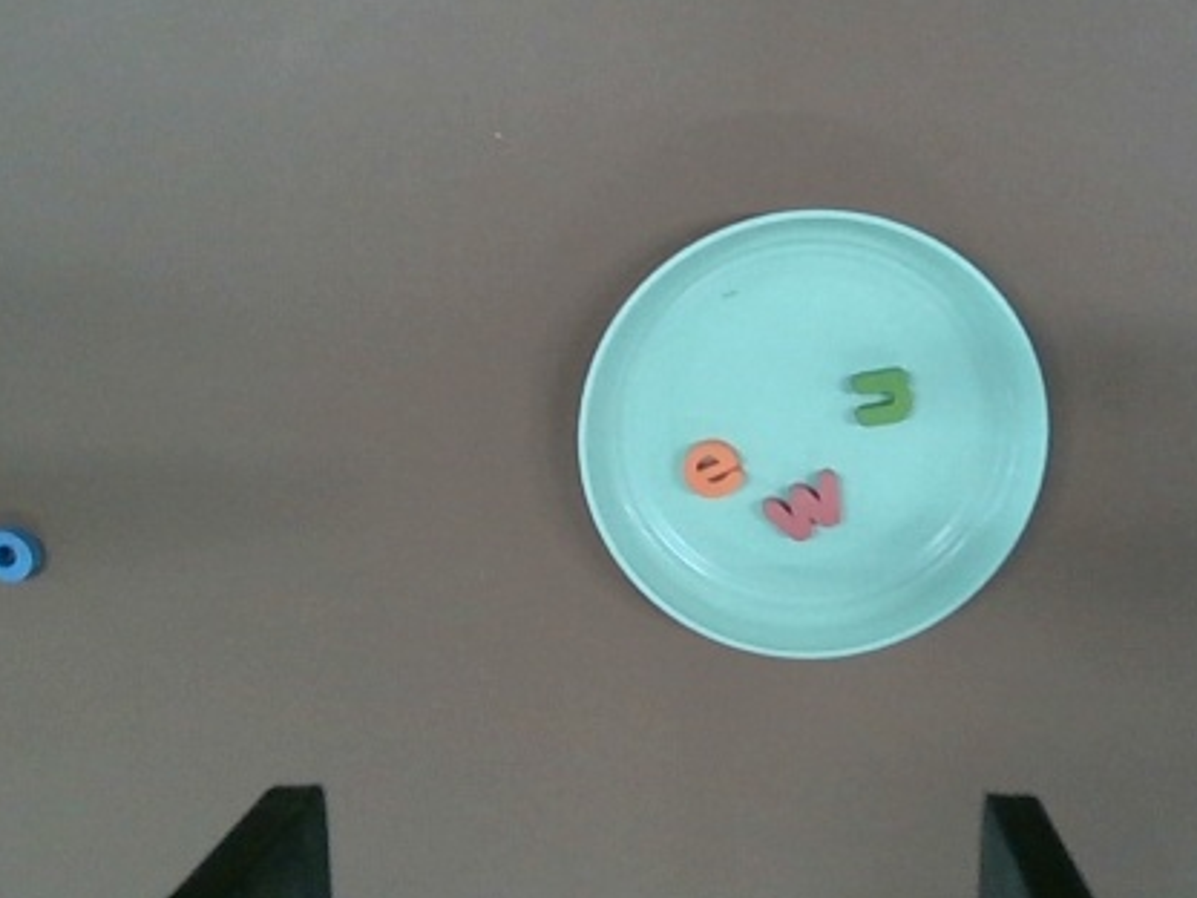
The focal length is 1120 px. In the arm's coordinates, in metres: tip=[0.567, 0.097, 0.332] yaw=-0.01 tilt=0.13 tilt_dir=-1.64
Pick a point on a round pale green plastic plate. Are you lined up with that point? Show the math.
Round pale green plastic plate: pixel (740, 343)
Where the gripper would land: (710, 366)
Error right in the picture ≈ 0.014 m
Error up in the picture ≈ 0.010 m
Picture right, in the arm's axes = (cos(yaw), sin(yaw)) = (cos(-0.01), sin(-0.01)) = (1.000, -0.010)
Picture up, in the arm's axes = (-sin(yaw), cos(yaw)) = (0.010, 1.000)
Move = error right × picture right + error up × picture up = 0.014 × (1.000, -0.010) + 0.010 × (0.010, 1.000) = (0.014, 0.010) m
New position = tip + move = (0.567, 0.097) + (0.014, 0.010) = (0.581, 0.107) m
Length of the move = √(0.014² + 0.010²) = 0.017 m
Lined up (within 0.02 m)? 0.017 < 0.02, so yes
